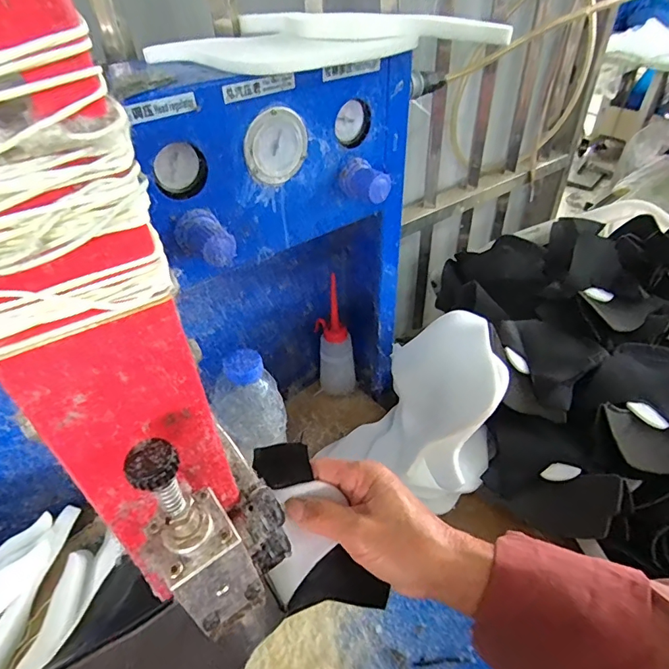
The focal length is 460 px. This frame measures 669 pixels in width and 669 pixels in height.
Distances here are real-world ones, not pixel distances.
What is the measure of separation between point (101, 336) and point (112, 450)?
0.172 ft

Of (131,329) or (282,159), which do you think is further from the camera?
(282,159)

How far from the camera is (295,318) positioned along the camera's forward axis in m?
0.650

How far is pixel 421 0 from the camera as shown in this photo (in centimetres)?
57.8

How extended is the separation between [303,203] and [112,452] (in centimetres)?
29.7

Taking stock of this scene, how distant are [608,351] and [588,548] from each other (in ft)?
0.812

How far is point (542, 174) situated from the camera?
91.2cm

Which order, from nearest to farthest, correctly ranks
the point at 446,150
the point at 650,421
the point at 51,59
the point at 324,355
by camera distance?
the point at 51,59 < the point at 650,421 < the point at 324,355 < the point at 446,150

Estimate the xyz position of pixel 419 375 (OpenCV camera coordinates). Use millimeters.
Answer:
(101, 49, 553)

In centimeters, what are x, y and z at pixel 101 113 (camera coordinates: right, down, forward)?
(-6.2, -5.9, 12.4)

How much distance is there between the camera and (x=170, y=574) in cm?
19.8

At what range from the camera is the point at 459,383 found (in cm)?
51.2

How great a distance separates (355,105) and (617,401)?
0.440 metres

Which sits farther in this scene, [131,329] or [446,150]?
[446,150]

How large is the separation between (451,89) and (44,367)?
2.377 ft

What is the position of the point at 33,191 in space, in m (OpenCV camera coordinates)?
(-0.079, -0.037, 0.121)

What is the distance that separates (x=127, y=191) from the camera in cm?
13.6

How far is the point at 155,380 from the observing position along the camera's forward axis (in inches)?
7.00

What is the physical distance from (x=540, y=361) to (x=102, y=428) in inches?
21.47

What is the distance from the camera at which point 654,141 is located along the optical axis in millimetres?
2033

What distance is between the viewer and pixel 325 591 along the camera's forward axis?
1.028 feet

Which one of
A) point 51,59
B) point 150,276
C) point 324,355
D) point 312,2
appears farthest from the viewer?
point 324,355

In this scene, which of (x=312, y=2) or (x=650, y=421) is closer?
(x=312, y=2)
